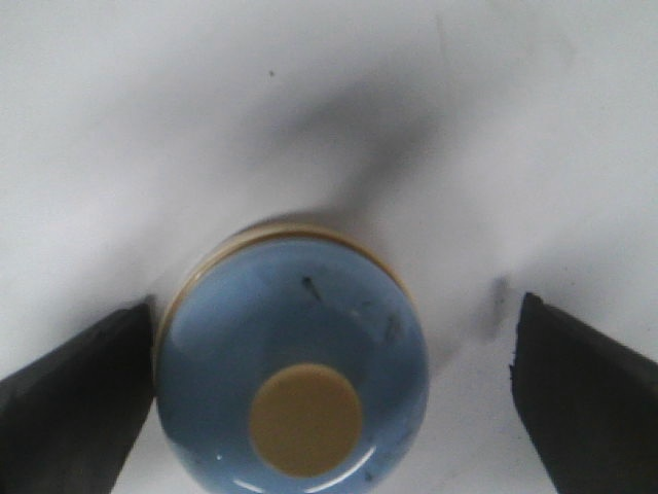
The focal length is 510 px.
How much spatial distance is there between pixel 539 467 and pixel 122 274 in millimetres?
109

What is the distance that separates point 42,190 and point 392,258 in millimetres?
76

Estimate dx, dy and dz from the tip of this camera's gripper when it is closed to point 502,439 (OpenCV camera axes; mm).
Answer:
(42, 19, 8)

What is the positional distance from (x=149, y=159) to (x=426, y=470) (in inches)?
3.78

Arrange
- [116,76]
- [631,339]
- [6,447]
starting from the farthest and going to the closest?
[631,339]
[116,76]
[6,447]

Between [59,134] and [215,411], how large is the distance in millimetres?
64

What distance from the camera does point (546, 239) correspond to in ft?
0.40

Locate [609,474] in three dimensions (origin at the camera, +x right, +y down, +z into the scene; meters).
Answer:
(0.045, 0.040, 0.083)

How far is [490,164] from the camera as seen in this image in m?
0.12

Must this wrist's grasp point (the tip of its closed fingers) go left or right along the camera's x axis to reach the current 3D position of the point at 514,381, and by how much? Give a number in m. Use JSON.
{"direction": "right", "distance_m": 0.043}

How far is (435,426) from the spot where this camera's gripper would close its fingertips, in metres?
0.03

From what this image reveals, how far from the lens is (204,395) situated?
3.47 inches

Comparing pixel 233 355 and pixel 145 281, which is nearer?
pixel 233 355

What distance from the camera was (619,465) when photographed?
80 millimetres

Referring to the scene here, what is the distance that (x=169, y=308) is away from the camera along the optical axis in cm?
10.9

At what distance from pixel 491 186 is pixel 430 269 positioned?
0.02m

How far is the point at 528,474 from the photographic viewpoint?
12.6 cm

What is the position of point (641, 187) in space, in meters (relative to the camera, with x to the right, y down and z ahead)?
(0.075, -0.009, 0.123)

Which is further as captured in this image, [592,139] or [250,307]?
[592,139]

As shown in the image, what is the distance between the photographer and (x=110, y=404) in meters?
0.10

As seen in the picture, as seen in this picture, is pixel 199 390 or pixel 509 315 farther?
pixel 509 315

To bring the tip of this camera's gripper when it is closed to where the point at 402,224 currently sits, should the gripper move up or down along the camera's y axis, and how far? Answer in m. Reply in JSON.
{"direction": "up", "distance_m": 0.033}

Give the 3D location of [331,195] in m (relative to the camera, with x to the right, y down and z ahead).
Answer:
(0.000, -0.007, 0.114)

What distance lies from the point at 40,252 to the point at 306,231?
0.06m

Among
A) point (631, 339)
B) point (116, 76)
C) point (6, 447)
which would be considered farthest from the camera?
point (631, 339)

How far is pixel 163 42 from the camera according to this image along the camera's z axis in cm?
10.6

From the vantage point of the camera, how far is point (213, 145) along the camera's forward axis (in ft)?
0.36
